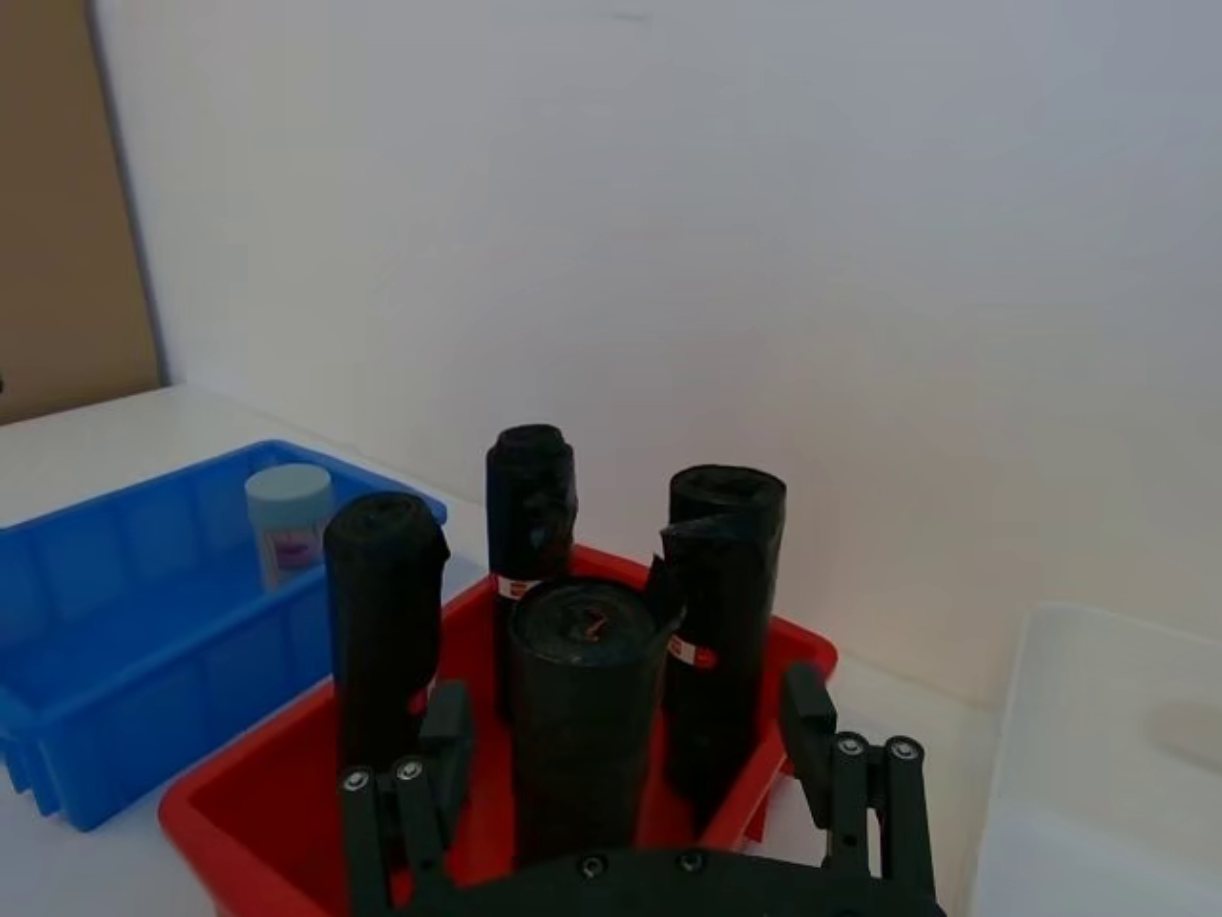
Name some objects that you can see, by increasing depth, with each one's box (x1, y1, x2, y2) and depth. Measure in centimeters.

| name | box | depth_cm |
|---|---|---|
| black plastic bag roll | [510, 562, 682, 865] | 20.6 |
| black plastic bag roll | [325, 493, 451, 772] | 25.2 |
| red plastic bin | [160, 548, 836, 917] | 29.0 |
| black plastic bag roll | [663, 466, 787, 829] | 29.2 |
| black plastic bag roll | [485, 424, 577, 716] | 33.6 |
| white plastic jar | [244, 462, 334, 588] | 44.4 |
| blue plastic bin | [0, 441, 407, 831] | 45.0 |

